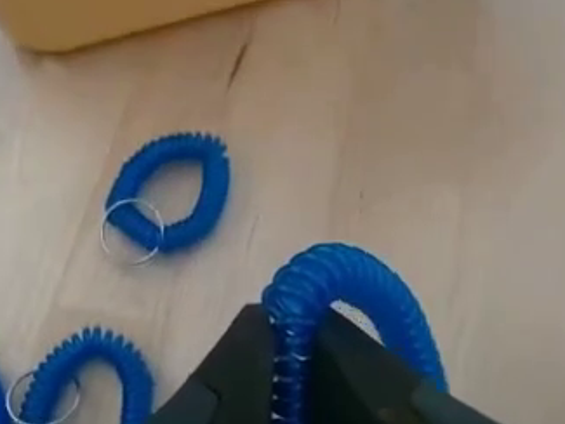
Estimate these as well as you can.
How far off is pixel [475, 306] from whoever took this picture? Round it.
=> 0.21 metres
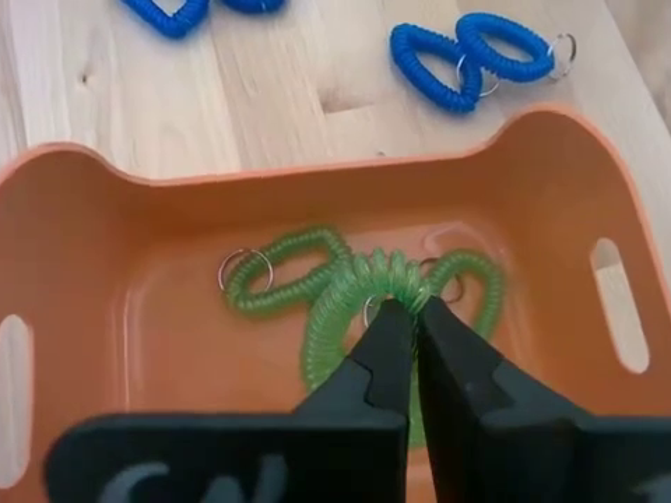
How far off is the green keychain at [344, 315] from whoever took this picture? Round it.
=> 0.11 metres
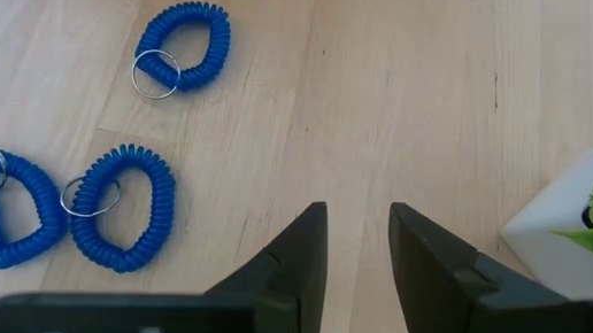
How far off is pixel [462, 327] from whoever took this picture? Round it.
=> 0.06 metres
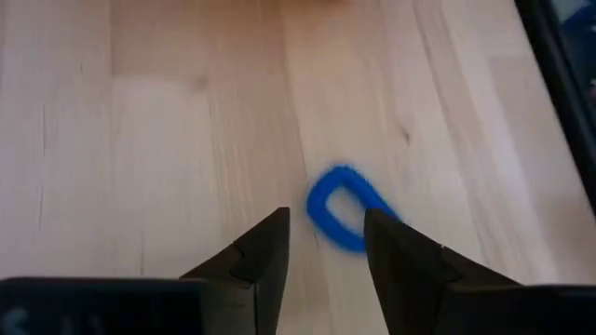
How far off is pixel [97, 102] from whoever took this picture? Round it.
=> 0.15 metres
